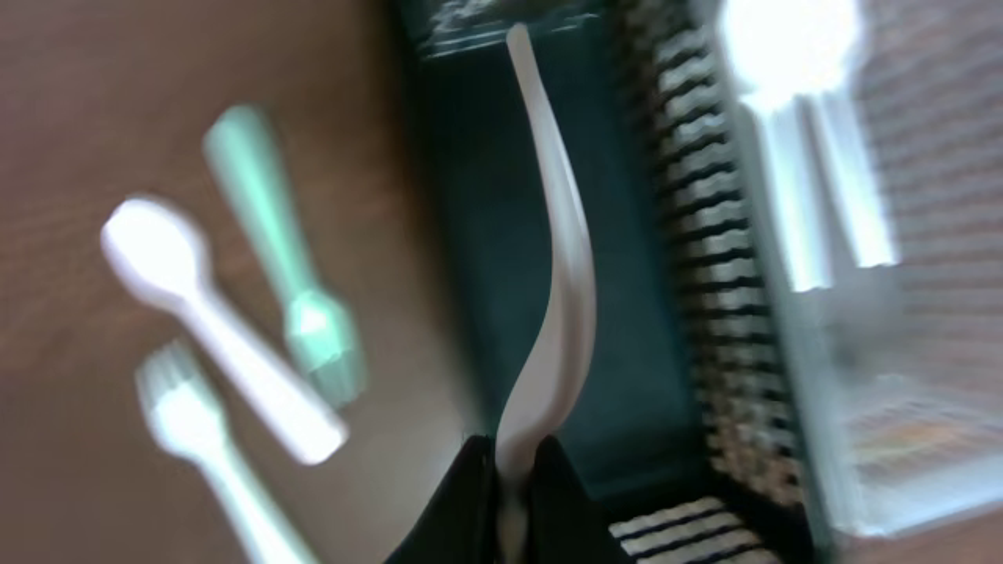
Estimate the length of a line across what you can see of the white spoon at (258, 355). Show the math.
Actual size ≈ 16.7 cm
Endpoints: (114, 210), (344, 442)
Size in pixels = √((344 − 114)² + (442 − 210)²) = 327 px
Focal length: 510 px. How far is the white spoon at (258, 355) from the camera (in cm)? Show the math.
Depth = focal length × actual size ÷ size in pixels = 510 × 16.7 ÷ 327 = 26.0 cm
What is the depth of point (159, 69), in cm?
26.2
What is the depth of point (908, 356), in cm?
29.2
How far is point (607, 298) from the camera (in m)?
0.277
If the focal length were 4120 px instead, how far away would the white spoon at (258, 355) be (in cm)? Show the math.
Depth = focal length × actual size ÷ size in pixels = 4120 × 16.7 ÷ 327 = 210.4 cm
